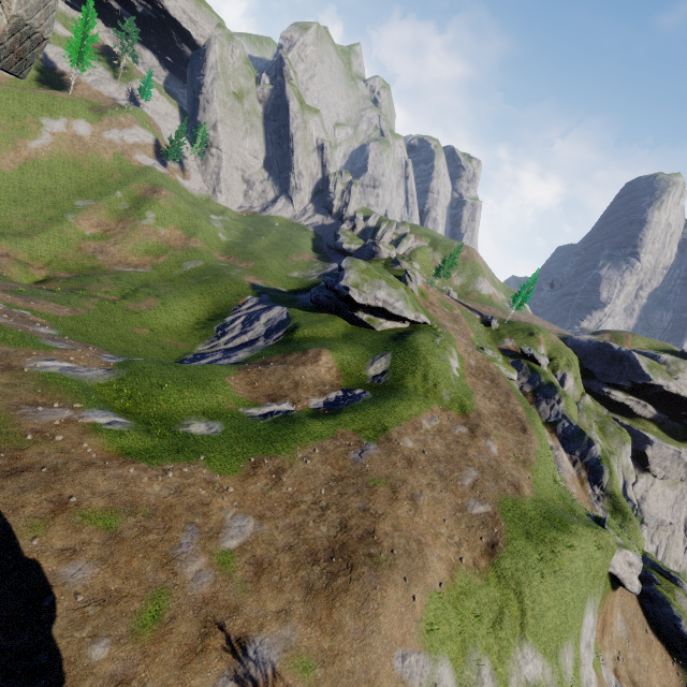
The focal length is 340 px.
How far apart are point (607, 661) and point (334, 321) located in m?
36.7

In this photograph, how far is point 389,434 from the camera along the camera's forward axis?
2553cm

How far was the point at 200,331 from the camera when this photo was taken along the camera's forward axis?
43.2 metres

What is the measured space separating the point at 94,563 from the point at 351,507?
11.6m

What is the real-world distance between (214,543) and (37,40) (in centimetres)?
1681

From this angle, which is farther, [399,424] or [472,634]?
[399,424]

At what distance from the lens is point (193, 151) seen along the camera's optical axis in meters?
71.8

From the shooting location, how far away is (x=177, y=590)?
1295 centimetres

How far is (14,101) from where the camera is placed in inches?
2130

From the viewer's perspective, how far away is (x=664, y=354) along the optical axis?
57.2 m

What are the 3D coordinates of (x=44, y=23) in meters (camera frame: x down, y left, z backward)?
(-4.00, 3.74, -4.29)

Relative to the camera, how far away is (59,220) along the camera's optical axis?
49.8m

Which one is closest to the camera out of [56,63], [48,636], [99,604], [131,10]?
[48,636]

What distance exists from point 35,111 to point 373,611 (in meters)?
82.1

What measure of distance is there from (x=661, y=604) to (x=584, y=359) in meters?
40.8

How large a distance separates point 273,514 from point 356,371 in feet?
60.7

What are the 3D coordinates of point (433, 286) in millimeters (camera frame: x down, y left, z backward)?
(-10204, -15925, -61031)

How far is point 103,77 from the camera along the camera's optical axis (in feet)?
234

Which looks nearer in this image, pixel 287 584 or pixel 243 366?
pixel 287 584

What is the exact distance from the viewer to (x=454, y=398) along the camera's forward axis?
33219mm

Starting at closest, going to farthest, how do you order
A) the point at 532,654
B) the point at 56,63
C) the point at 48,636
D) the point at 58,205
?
the point at 48,636, the point at 532,654, the point at 58,205, the point at 56,63

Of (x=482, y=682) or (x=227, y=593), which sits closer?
(x=227, y=593)

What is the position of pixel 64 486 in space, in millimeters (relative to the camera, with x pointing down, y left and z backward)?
(5955, 11575, -14273)
